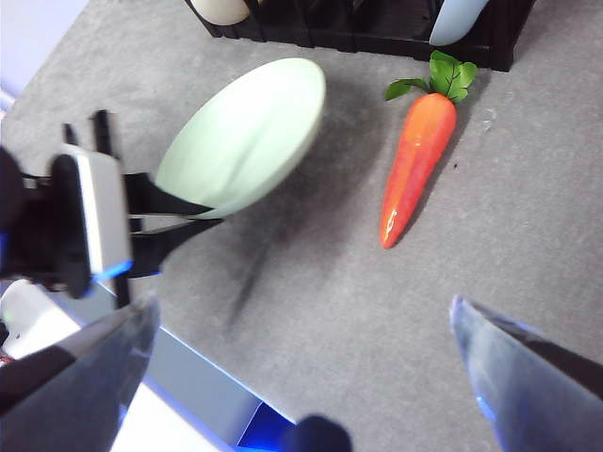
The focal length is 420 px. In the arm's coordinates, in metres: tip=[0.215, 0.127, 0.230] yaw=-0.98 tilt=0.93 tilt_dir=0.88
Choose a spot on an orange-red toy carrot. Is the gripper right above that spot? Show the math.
Orange-red toy carrot: pixel (414, 165)
Going straight down, the gripper lands at: (412, 396)
Error right in the image ≈ 0.027 m
Error up in the image ≈ 0.179 m
Image right, in the arm's axes = (cos(yaw), sin(yaw)) = (cos(-0.98), sin(-0.98)) = (0.557, -0.830)
Image up, in the arm's axes = (-sin(yaw), cos(yaw)) = (0.830, 0.557)
Move = error right * image right + error up * image up = 0.027 * (0.557, -0.830) + 0.179 * (0.830, 0.557) = (0.164, 0.077) m
New position = tip + move = (0.215, 0.127) + (0.164, 0.077) = (0.379, 0.204) m
Distance to move = sqrt(0.164^2 + 0.077^2) = 0.181 m
Lined up (within 0.02 m)? 0.181 >= 0.02, so no
